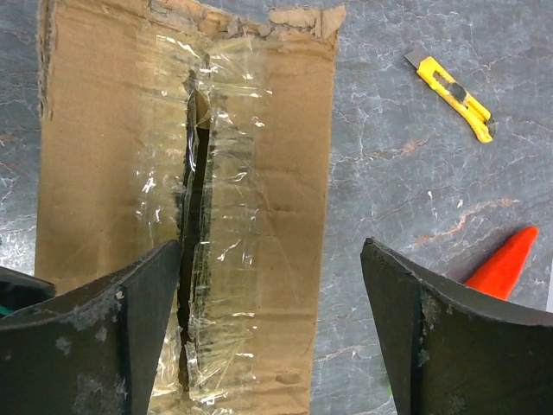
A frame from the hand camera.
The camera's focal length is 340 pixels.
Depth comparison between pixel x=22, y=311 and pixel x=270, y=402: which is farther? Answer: pixel x=270, y=402
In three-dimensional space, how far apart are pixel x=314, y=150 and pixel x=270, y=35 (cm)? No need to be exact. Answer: 6
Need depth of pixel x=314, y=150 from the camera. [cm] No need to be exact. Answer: 16
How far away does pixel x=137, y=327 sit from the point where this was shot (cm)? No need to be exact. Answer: 10
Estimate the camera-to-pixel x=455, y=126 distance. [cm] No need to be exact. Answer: 37
